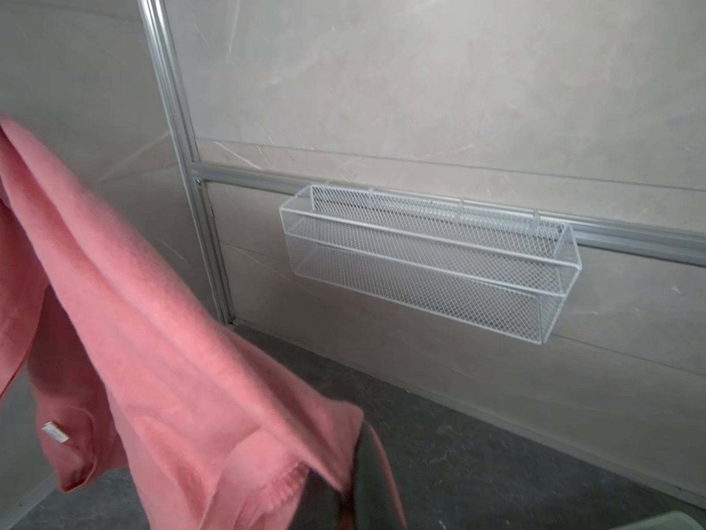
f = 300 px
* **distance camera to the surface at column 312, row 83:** 20.0 inches.
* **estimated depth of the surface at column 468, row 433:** 24.0 inches.
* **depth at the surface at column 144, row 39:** 22.8 inches.
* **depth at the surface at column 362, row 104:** 19.2 inches.
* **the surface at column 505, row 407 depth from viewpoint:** 25.2 inches.
